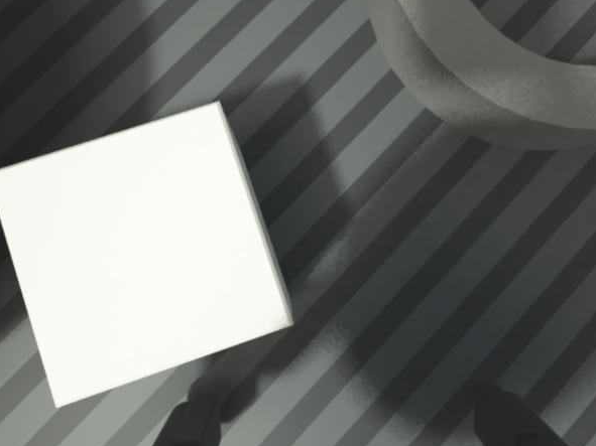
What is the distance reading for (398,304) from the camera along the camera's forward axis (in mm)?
131

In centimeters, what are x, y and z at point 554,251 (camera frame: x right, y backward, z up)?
(7.9, -13.4, -0.9)

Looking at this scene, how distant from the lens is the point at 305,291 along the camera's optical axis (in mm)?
131

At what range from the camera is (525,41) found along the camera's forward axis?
138mm

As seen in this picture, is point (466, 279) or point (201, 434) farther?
point (466, 279)

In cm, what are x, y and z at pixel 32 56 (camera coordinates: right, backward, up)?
(-8.0, -13.2, 5.0)

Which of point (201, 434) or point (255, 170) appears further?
point (255, 170)

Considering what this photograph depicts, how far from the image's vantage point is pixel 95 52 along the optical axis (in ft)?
0.437

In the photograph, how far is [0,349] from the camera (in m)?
0.127

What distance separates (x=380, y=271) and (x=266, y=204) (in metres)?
0.040

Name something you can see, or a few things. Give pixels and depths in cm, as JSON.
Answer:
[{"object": "cube", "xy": [140, 252], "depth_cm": 8.4}]

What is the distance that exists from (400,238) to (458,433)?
0.197 feet

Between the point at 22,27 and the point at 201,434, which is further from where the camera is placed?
the point at 22,27

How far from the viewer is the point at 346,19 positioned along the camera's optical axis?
0.137m

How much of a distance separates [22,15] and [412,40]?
4.60 inches

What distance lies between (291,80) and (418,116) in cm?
4.1

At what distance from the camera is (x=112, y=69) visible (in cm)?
13.3

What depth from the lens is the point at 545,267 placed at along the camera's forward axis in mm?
134
